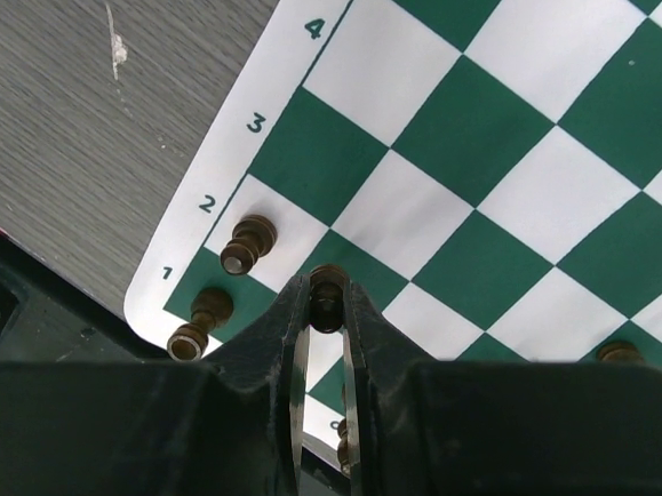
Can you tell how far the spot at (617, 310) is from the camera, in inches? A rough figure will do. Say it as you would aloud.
Six inches
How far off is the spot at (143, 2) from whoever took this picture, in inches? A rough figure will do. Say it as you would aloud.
Six inches
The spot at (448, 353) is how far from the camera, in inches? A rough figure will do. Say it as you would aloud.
Seven inches
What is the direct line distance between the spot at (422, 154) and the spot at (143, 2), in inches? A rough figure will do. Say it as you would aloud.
Four inches
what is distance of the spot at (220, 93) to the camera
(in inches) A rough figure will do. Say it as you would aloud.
Six inches
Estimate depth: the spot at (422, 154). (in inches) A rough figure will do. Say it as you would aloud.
Six inches
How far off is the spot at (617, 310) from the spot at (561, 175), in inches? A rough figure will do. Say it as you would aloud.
Two inches
